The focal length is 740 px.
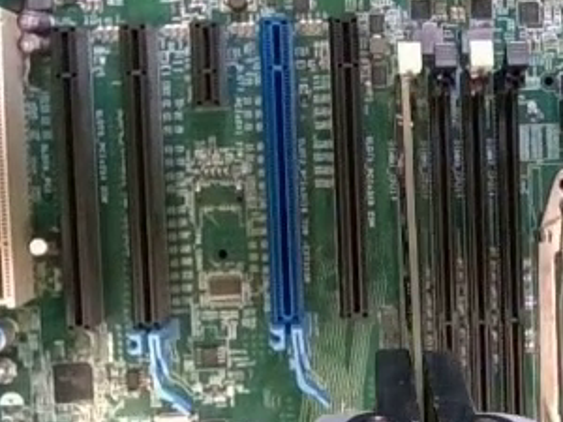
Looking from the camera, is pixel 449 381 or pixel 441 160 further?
pixel 441 160

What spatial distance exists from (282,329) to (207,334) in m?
0.03

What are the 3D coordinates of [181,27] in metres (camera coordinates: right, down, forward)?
(-0.030, -0.057, 0.228)

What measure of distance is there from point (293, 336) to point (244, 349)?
23 millimetres

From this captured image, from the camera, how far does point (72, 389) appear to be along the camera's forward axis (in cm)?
23.9

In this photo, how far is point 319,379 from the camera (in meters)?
0.23

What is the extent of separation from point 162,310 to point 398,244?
0.245ft

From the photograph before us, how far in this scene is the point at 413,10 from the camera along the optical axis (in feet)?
0.73

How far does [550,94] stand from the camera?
0.730 ft

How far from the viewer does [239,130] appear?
0.754ft

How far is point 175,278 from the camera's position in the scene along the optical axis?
23.5cm

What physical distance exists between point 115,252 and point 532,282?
5.12 inches

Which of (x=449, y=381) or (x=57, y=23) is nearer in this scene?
(x=449, y=381)

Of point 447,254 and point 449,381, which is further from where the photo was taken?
point 447,254

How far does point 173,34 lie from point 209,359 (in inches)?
3.96

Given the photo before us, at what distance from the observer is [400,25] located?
0.734 ft

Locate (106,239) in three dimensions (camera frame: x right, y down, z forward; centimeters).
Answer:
(-5.3, 0.8, 23.5)

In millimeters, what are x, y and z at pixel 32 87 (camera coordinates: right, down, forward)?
(-75, -38, 231)

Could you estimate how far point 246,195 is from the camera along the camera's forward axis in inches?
9.11

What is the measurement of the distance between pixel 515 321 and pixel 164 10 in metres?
0.14

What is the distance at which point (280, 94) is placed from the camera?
0.721 ft
